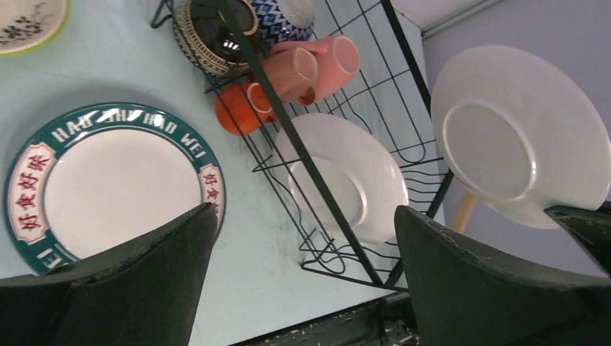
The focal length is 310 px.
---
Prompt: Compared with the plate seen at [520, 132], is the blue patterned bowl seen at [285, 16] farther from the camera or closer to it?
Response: farther

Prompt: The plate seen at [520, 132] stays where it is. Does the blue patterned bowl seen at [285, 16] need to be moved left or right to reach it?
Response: right

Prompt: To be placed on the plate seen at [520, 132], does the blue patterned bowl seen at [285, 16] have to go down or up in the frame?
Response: down

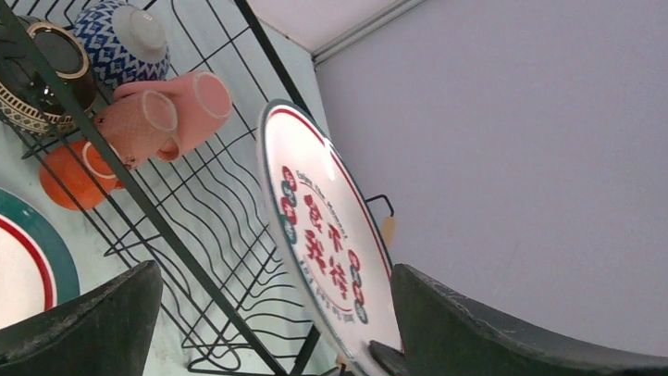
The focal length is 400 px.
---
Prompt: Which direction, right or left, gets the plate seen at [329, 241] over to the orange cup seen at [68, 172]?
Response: left

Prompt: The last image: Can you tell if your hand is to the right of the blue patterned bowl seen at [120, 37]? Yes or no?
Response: yes

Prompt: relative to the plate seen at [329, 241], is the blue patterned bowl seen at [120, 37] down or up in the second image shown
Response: up

